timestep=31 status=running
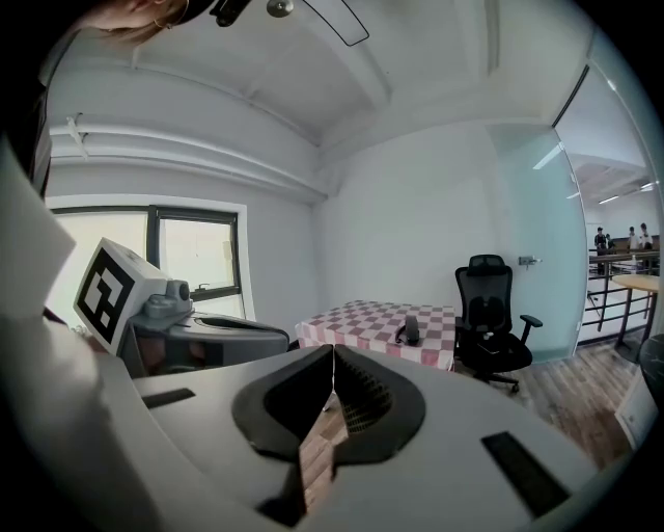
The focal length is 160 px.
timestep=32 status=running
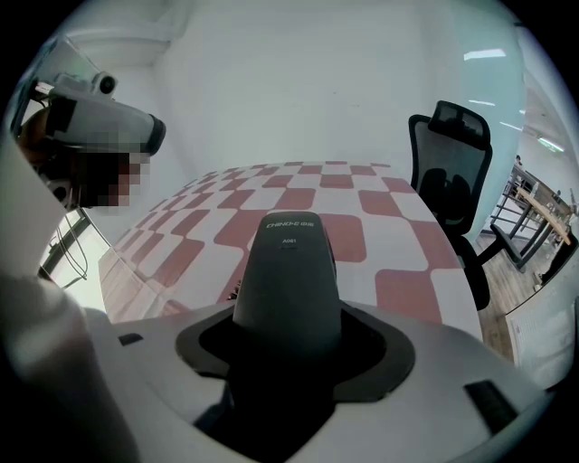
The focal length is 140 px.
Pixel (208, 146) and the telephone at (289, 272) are 1.40m apart.
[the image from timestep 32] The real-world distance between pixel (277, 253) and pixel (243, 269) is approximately 0.07m.
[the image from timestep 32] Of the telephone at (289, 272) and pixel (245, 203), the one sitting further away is pixel (245, 203).
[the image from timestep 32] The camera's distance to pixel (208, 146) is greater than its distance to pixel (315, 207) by 0.76m.
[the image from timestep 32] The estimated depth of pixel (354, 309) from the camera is 0.07m.
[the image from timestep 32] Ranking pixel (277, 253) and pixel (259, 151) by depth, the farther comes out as pixel (259, 151).
